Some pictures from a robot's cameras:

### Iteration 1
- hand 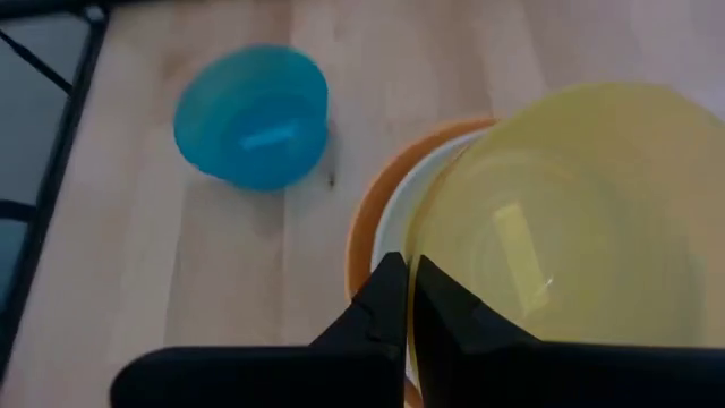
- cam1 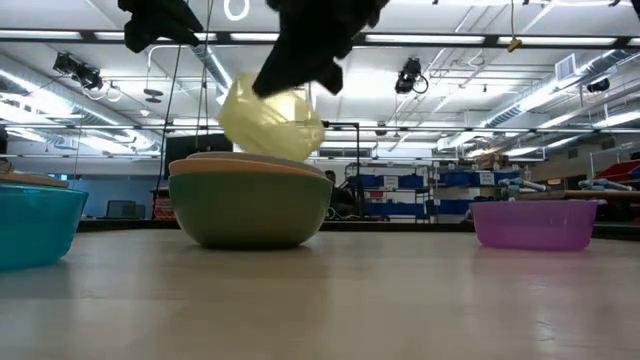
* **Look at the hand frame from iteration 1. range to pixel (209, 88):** 12.1 inches
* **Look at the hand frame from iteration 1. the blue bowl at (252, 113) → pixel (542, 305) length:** 11.0 inches

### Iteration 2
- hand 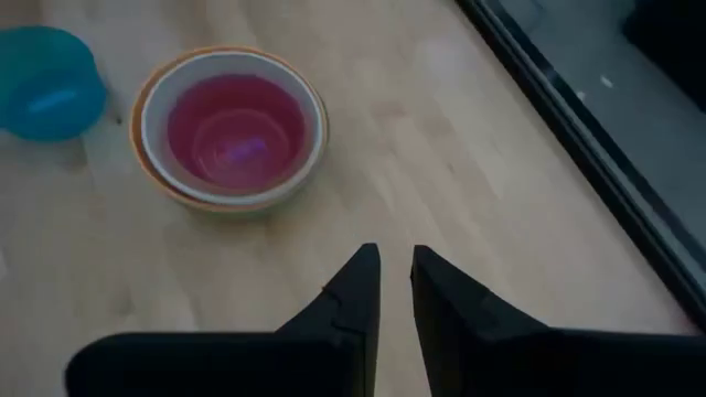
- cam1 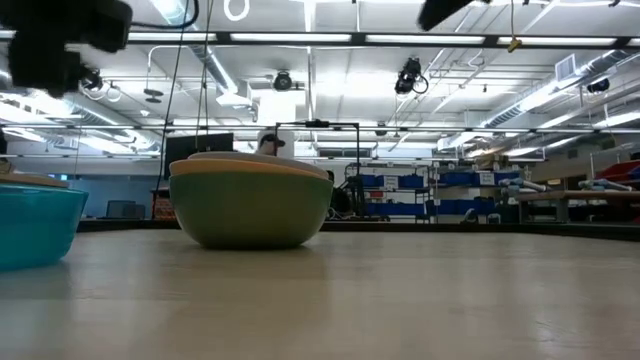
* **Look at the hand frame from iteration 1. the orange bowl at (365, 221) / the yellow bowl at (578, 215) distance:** 4.0 inches
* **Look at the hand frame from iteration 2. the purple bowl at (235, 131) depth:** 14.7 inches
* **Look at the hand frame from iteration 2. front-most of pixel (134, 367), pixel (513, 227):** Pixel (134, 367)
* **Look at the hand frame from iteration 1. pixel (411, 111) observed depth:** 12.4 inches
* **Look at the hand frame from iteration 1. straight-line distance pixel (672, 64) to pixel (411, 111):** 8.7 inches
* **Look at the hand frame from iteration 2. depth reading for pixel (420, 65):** 18.9 inches
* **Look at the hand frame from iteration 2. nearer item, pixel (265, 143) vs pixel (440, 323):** Pixel (440, 323)
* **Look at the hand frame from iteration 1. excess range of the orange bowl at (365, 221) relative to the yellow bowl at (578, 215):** 2.5 inches
